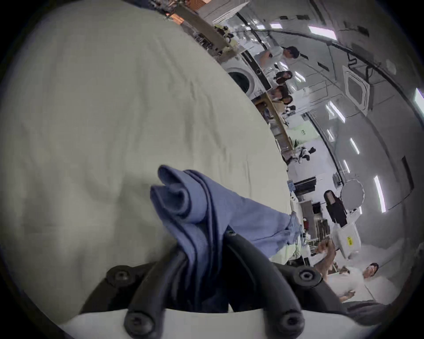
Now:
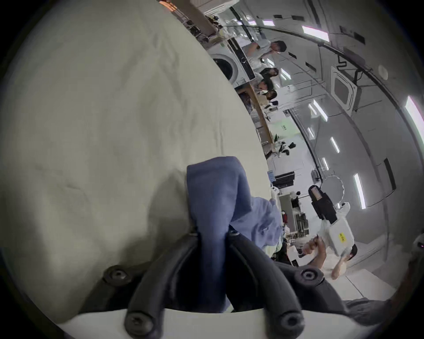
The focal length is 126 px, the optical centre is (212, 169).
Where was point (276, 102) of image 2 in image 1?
[293, 107]
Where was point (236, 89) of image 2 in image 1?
[253, 100]
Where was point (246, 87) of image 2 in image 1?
[263, 97]
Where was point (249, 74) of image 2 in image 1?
[265, 85]
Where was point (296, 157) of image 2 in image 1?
[316, 162]
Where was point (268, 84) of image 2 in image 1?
[283, 90]
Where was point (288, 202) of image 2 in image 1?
[310, 209]
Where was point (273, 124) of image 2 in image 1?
[291, 129]
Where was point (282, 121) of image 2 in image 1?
[301, 125]
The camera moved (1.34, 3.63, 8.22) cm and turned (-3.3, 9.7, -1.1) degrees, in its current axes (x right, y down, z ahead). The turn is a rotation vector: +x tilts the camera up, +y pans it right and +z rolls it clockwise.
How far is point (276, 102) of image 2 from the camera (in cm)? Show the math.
In image 1: (293, 107)
Lens distortion: too large to triangulate
Depth by eye ≈ 375.4 cm
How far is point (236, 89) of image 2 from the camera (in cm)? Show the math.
In image 1: (253, 100)
Lens distortion: too large to triangulate
Depth by eye ≈ 141.5 cm
